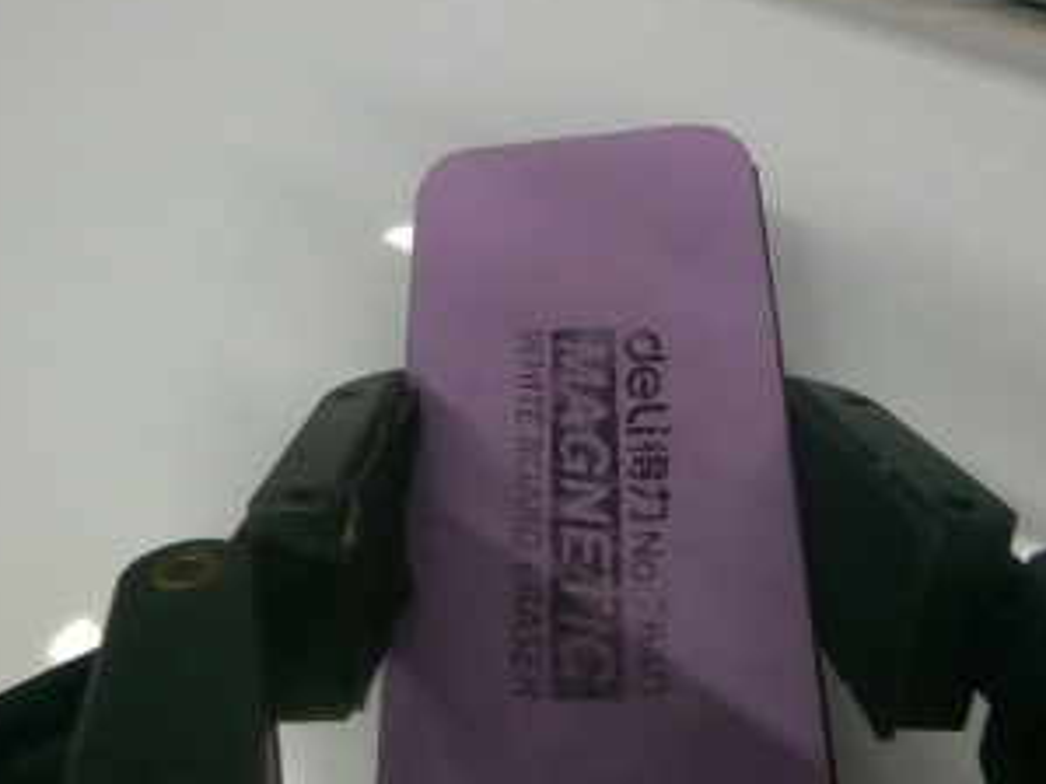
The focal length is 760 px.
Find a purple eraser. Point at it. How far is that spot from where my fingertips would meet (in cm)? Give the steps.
Where the fingertips would meet: at (576, 439), depth ≈ 11.2 cm
Purple eraser: at (603, 680), depth ≈ 7.9 cm
Ahead = object depth - fingertip depth = 7.9 - 11.2 = -3.3 cm
Right of the fingertips ≈ 0.0 cm
Down from the fingertips ≈ 2.3 cm
Total distance = √(ahead² + right² + down²) = √((-3.3)² + 0.0² + 2.3²) = 4.0 cm
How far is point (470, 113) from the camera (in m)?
0.15
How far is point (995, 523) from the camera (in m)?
0.07
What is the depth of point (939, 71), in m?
0.14
